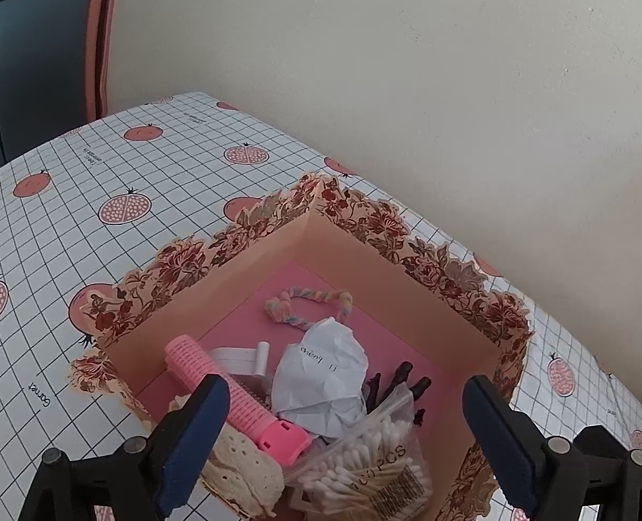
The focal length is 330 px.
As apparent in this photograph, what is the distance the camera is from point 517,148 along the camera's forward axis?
40.5cm

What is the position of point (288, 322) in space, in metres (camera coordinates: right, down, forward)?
(-0.030, 0.057, 0.296)

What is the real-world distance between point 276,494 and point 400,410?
90 millimetres

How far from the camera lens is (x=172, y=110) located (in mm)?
555

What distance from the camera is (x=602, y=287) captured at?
0.393 metres

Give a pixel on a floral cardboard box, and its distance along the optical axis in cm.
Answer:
(361, 223), 28.3 cm

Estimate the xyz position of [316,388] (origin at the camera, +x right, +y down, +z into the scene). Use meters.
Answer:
(-0.003, 0.073, 0.176)

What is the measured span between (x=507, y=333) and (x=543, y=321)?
247mm

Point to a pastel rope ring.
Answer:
(308, 300)

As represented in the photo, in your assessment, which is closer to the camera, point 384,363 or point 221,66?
point 384,363

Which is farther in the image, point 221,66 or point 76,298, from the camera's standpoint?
point 221,66

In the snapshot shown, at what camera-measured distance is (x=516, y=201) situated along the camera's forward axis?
17.46 inches

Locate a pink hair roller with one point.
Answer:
(235,392)

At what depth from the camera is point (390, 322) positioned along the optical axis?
31.6cm

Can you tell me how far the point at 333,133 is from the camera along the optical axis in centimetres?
58.8

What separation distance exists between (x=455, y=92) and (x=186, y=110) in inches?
19.57

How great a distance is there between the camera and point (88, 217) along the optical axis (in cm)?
32.3

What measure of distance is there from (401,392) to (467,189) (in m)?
0.413

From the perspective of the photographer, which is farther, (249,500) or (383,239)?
(383,239)

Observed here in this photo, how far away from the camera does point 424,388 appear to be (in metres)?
0.261
